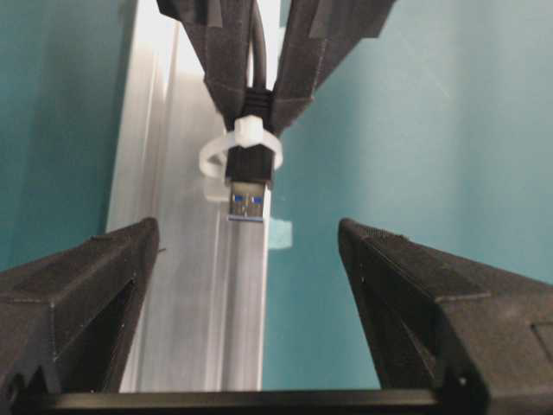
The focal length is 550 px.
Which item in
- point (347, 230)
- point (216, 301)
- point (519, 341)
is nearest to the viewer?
point (519, 341)

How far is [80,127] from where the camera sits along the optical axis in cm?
24.2

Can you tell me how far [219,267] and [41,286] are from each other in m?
0.12

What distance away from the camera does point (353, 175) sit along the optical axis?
0.796ft

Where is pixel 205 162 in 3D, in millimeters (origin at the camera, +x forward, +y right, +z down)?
(191, -21, -15)

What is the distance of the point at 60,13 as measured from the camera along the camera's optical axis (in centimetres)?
25.8

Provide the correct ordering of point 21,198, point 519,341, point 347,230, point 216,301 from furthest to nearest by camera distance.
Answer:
point 21,198 > point 216,301 > point 347,230 > point 519,341

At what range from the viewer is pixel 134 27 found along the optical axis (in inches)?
10.11

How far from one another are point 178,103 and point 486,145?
0.459ft

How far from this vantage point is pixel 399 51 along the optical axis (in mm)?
263

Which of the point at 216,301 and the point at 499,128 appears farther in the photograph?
the point at 499,128

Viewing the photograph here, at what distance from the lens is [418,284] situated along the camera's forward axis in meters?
0.09

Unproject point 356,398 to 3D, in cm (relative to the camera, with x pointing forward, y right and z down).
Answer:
(7.4, 1.2, 2.6)

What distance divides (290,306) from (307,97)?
0.329ft

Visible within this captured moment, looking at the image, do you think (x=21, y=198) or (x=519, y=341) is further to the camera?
(x=21, y=198)

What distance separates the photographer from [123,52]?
25.4 cm

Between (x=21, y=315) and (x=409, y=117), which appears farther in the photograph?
(x=409, y=117)

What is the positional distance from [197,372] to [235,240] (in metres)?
0.05

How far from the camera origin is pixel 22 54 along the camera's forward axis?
25.1 centimetres

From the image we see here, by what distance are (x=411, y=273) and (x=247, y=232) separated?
0.12 metres

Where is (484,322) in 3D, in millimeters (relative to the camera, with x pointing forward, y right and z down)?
(79, 31, 17)

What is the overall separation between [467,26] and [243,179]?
0.17m

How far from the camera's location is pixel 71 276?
0.10 meters
